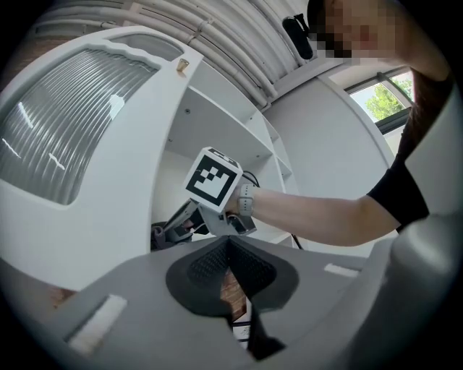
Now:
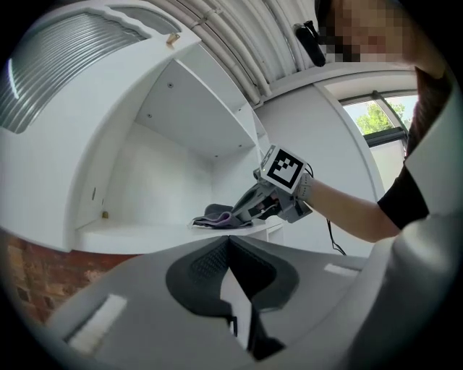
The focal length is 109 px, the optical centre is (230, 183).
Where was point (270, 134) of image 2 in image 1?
[282, 135]
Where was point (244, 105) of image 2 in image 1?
[255, 113]
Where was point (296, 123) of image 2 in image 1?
[306, 120]
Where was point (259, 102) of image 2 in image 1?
[266, 105]
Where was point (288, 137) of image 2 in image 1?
[300, 136]
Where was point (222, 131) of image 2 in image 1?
[240, 146]
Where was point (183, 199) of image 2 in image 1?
hidden
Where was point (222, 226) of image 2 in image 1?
hidden
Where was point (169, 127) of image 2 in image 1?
[190, 148]
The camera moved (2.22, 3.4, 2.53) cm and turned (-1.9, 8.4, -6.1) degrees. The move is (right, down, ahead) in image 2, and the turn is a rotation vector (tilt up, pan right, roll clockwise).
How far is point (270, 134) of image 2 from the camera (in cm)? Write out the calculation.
In image 1: (282, 135)
Lens distortion: too large to triangulate
Estimated depth ≈ 114.6 cm
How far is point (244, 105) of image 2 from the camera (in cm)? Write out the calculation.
In image 1: (255, 113)
Lens distortion: too large to triangulate
Estimated depth ≈ 55.5 cm
